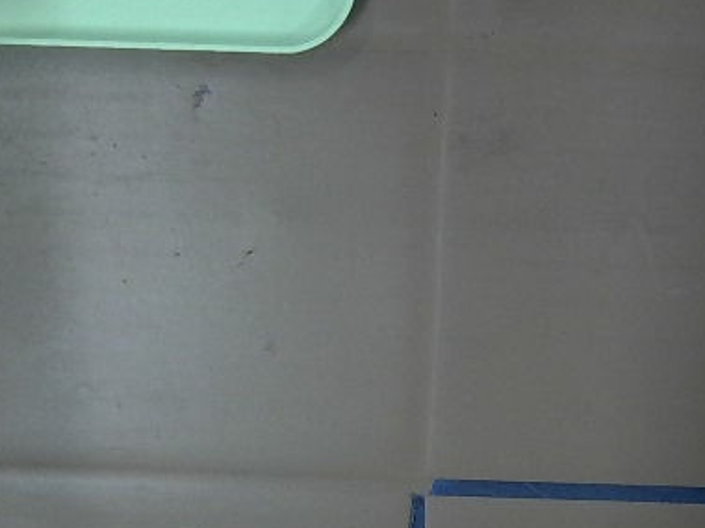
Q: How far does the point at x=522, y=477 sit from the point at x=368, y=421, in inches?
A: 3.5
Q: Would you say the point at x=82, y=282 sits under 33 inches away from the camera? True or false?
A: True.
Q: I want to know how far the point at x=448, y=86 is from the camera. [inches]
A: 16.5
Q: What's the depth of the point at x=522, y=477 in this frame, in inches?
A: 18.3
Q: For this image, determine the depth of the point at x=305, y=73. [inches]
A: 16.6
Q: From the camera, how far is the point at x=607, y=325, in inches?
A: 17.4
